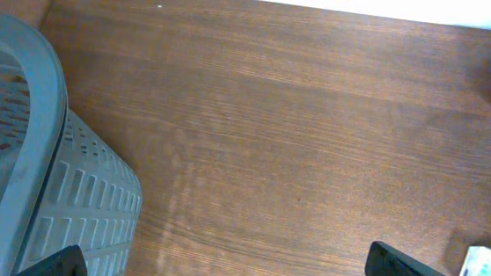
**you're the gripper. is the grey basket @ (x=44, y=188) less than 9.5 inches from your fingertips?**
yep

